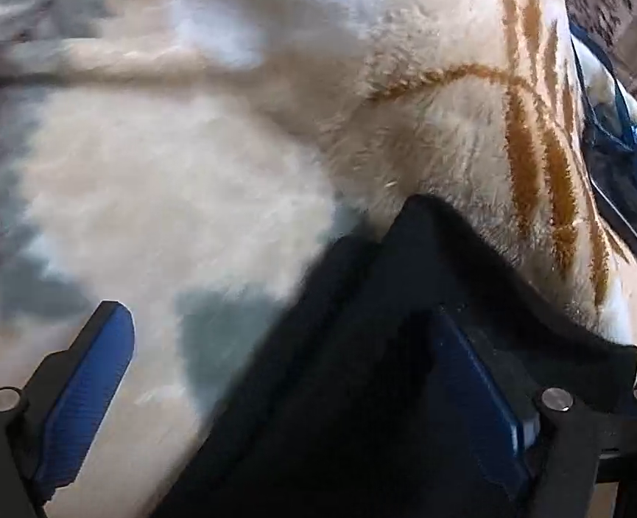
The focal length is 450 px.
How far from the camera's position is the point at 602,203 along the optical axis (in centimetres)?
19.1

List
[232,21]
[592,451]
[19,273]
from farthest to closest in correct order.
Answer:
[232,21] → [19,273] → [592,451]

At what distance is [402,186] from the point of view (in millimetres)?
141

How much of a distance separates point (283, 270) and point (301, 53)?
67 mm

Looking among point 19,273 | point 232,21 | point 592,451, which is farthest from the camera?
point 232,21

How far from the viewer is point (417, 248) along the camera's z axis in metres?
0.131

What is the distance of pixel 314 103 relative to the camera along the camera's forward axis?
138 mm

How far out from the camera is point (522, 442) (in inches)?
2.82

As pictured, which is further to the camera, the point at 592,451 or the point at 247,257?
the point at 247,257

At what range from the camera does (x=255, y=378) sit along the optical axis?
0.124m

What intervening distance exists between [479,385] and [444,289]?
1.72 inches

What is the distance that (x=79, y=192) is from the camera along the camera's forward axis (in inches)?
4.88

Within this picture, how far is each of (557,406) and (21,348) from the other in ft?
0.432

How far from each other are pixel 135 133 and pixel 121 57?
0.028 metres

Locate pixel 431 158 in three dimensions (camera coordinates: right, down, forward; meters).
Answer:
(0.034, -0.030, 0.132)

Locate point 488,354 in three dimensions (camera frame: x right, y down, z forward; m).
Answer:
(0.038, 0.022, 0.096)

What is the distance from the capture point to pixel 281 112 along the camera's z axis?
0.471ft

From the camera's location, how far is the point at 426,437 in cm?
11.9

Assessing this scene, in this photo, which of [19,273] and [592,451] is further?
[19,273]

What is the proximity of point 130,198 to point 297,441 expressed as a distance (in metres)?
0.085

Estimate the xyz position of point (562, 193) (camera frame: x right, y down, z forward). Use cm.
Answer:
(8.0, -1.8, 13.2)

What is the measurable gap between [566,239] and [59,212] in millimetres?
162

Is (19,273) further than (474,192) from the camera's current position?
No
